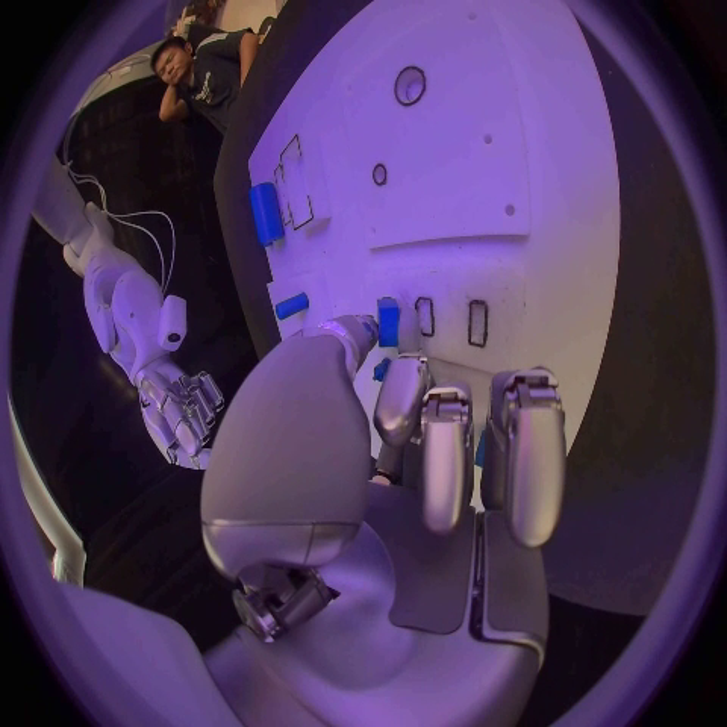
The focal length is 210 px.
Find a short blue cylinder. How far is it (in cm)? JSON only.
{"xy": [264, 197], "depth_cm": 18.5}
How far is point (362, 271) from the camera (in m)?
0.162
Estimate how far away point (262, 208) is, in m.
0.187
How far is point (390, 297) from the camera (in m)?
0.148
